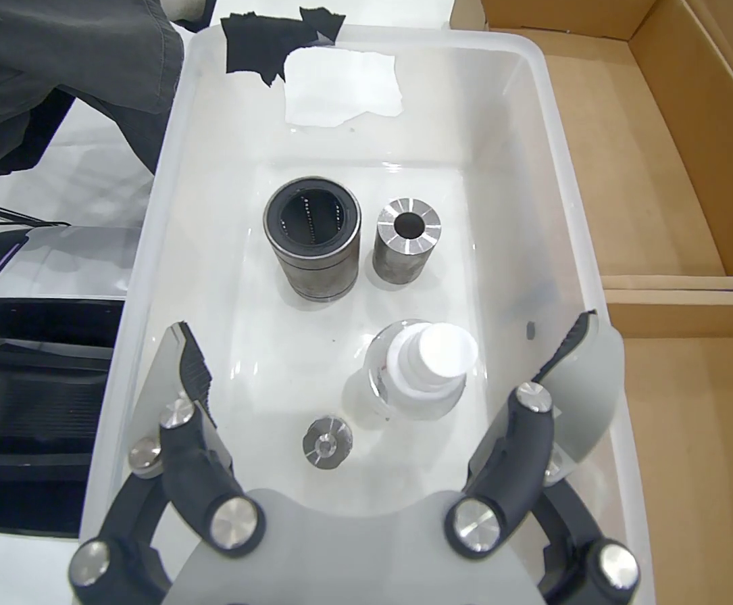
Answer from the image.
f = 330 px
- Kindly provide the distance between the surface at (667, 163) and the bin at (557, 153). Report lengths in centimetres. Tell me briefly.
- 22.5 cm or so.
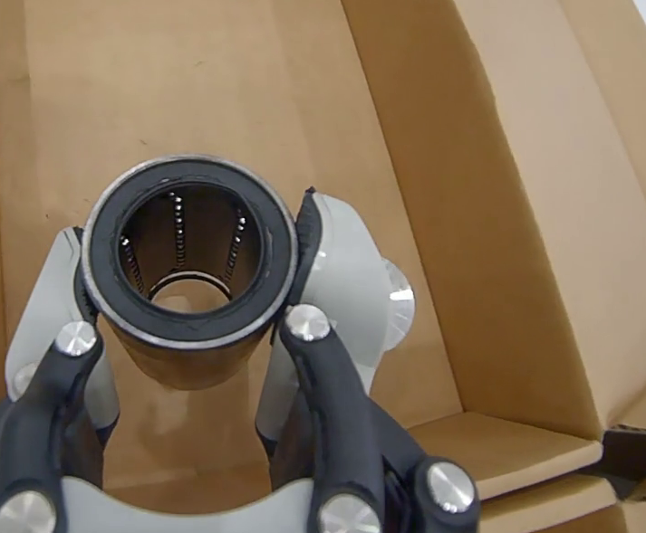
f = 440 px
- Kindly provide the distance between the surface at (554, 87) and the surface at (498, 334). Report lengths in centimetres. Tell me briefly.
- 13.9 cm or so.
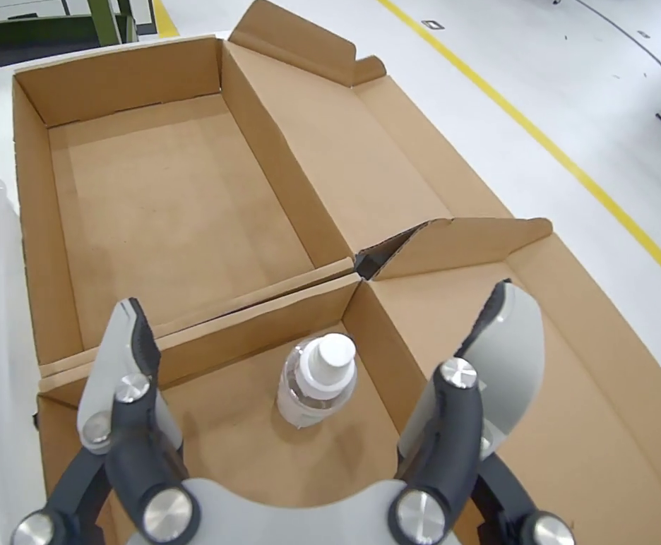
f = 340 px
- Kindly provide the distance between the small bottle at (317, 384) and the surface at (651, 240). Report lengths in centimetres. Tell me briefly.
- 192.0 cm or so.
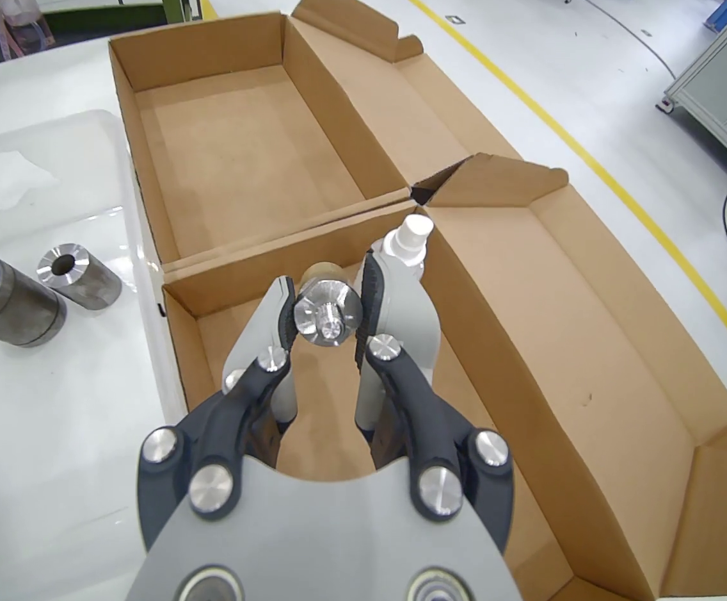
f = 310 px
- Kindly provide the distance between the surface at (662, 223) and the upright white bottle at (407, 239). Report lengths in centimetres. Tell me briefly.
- 197.9 cm or so.
